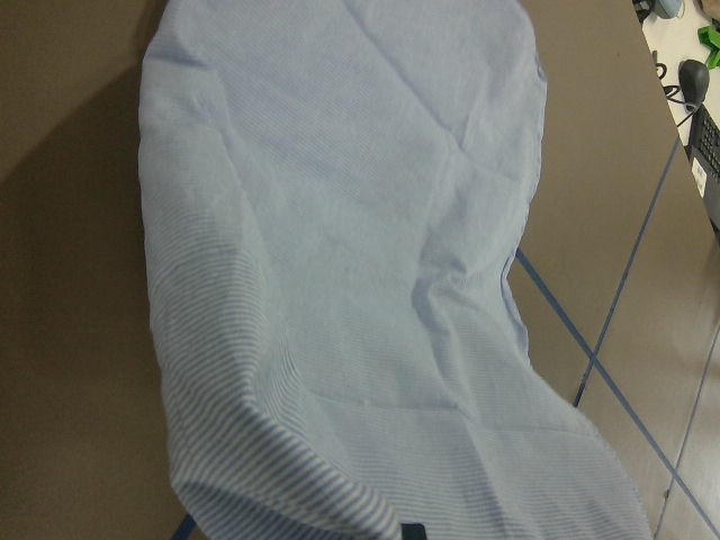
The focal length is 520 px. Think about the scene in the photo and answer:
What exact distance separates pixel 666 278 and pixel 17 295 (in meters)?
0.828

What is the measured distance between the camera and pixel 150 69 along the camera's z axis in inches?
10.89

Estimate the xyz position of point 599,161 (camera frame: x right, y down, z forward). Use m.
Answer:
(0.284, -0.133, 0.622)

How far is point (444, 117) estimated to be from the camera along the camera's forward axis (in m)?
0.416

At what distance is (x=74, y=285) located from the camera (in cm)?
26.5

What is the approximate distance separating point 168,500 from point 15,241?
166 millimetres

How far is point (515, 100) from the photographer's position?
48.8 centimetres

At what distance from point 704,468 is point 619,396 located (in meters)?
0.457

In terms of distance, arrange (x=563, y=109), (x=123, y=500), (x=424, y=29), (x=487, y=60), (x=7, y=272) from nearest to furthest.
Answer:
(x=7, y=272)
(x=123, y=500)
(x=424, y=29)
(x=487, y=60)
(x=563, y=109)

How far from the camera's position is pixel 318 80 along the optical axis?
33.6cm

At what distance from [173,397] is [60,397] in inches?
4.64

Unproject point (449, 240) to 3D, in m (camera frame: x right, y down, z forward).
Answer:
(0.071, -0.026, 0.416)

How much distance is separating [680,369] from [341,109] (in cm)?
78.7

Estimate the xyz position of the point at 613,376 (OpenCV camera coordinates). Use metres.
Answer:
(0.334, 0.136, 0.691)

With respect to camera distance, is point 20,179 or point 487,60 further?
point 487,60

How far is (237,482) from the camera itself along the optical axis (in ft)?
0.540

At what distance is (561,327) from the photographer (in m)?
0.589

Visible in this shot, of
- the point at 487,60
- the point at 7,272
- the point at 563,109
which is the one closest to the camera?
the point at 7,272

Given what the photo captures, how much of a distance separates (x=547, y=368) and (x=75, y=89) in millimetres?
508

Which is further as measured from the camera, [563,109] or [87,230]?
[563,109]

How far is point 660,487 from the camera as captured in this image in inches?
32.89

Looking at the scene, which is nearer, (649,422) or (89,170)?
(89,170)

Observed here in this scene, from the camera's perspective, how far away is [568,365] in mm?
607
